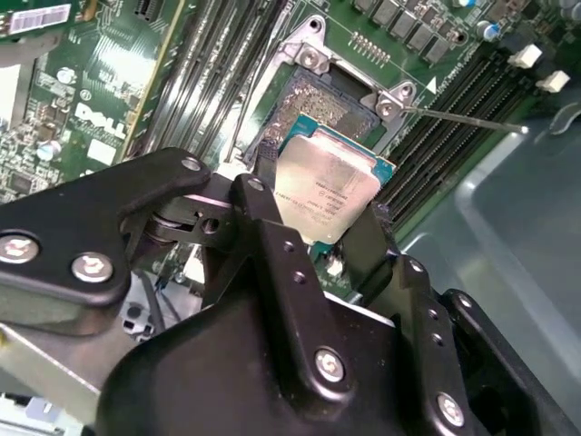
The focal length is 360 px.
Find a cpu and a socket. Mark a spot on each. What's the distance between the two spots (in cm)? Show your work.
Cpu: pixel (336, 177), depth ≈ 14.2 cm
Socket: pixel (317, 104), depth ≈ 18.2 cm
Difference in the image plane ≈ 4.2 cm
Depth difference = 18.2 − 14.2 = 4.0 cm
Total distance = √(difference in the image plane² + depth difference²) = √(4.2² + 4.0²) = 5.8 cm
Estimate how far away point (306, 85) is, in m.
0.18
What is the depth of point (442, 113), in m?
0.15
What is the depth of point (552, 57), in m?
0.17
